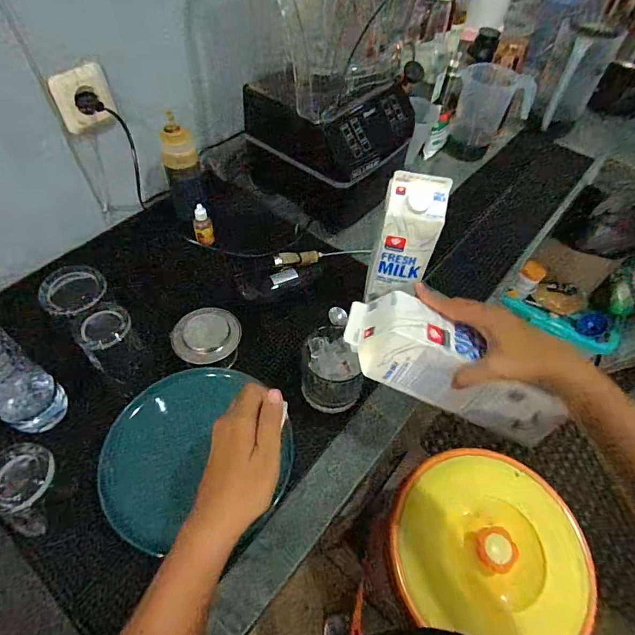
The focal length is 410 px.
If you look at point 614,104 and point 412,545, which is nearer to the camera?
point 412,545

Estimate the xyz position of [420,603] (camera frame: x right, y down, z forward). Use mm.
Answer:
(144, 400, 579)

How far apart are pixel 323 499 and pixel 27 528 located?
32.7 centimetres

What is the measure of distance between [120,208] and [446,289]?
87.8cm

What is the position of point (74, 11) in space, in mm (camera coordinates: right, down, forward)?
(-414, -522, 705)

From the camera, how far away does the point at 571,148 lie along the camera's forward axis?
102.1 centimetres

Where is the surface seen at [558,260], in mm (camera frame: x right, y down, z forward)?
(819, -194, 1407)

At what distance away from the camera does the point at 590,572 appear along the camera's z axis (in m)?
0.610

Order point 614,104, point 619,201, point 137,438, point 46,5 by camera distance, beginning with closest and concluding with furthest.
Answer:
point 137,438 < point 46,5 < point 614,104 < point 619,201

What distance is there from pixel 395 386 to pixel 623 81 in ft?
4.089

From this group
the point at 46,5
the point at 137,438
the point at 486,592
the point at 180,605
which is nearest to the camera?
the point at 180,605

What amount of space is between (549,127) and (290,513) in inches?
41.12

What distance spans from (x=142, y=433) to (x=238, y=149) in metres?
0.591

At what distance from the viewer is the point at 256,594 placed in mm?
446

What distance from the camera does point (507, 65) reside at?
3.099 ft

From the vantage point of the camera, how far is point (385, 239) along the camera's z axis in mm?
538

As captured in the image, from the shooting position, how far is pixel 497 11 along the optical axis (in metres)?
0.965

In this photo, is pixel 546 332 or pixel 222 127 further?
pixel 546 332

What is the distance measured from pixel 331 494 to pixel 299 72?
1.950ft

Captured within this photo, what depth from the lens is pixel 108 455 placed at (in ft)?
1.496

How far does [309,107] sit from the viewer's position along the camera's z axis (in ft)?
2.093

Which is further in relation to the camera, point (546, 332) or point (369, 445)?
point (546, 332)

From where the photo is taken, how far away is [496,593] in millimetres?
603
